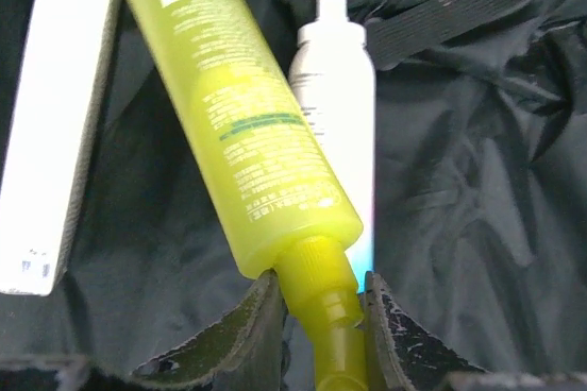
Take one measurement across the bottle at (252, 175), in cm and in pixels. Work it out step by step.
Actual size ≈ 4.1 cm
Endpoints: (211, 197), (316, 142)
Apparent size = √((316 - 211)² + (197 - 142)²) = 119 px
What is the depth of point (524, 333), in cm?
29.0
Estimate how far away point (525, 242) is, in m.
0.290
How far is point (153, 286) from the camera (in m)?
0.243
